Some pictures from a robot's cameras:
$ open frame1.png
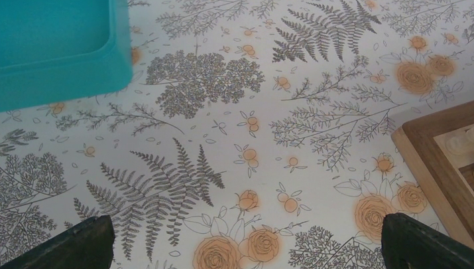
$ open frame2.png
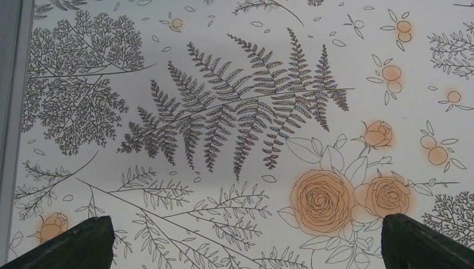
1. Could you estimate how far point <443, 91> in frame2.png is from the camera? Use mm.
About 187 millimeters.
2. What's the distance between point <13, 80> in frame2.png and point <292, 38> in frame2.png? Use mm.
About 205 millimeters.
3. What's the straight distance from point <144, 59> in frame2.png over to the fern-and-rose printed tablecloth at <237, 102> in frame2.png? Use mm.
About 74 millimeters.
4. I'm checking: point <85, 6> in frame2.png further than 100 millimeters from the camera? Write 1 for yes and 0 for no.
1
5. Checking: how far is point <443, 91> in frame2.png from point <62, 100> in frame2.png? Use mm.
About 262 millimeters.
